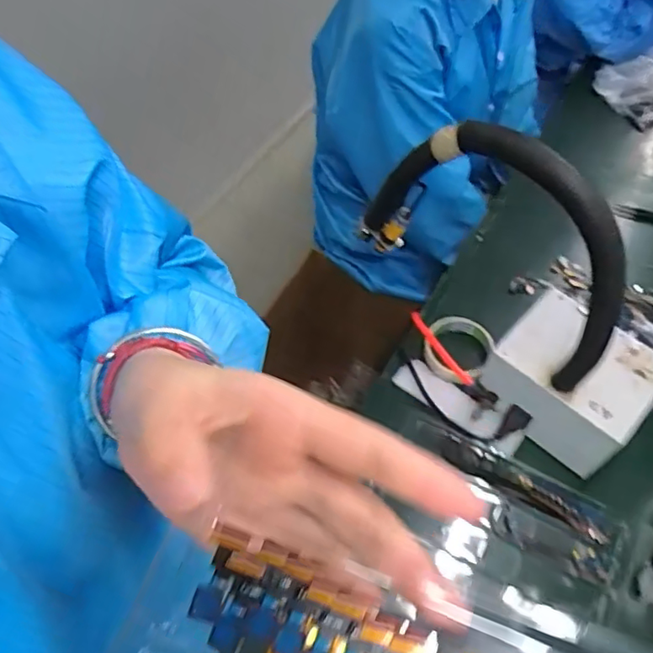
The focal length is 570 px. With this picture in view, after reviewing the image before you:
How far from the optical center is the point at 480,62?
77.8cm

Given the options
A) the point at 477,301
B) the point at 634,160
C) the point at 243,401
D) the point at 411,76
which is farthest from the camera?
the point at 634,160

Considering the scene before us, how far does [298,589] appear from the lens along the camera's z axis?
16.2cm

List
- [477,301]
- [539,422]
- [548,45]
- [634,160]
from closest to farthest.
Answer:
[539,422], [477,301], [634,160], [548,45]

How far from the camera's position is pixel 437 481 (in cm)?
17.8

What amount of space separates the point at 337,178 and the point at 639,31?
62.1 centimetres

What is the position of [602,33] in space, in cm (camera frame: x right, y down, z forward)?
(51.5, -54.8, 105.7)

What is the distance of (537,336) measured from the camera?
681 mm

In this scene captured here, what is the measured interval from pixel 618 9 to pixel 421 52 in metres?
0.56

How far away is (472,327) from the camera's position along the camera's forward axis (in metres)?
0.75

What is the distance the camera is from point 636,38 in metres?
1.03

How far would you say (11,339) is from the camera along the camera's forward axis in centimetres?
20.7

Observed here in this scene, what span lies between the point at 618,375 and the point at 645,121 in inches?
25.03

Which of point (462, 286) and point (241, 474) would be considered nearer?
point (241, 474)

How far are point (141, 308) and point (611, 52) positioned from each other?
1.12m

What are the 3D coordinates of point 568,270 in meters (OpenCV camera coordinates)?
(0.349, -0.081, 0.816)

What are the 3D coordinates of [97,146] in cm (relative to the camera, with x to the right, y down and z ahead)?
(-9.7, -7.6, 24.1)

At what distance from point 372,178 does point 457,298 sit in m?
0.23

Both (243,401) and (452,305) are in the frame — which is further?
(452,305)

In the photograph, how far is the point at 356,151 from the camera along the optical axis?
2.754 feet

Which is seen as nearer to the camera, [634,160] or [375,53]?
[375,53]

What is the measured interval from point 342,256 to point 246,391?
2.801 ft

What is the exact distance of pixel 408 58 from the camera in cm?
69.4
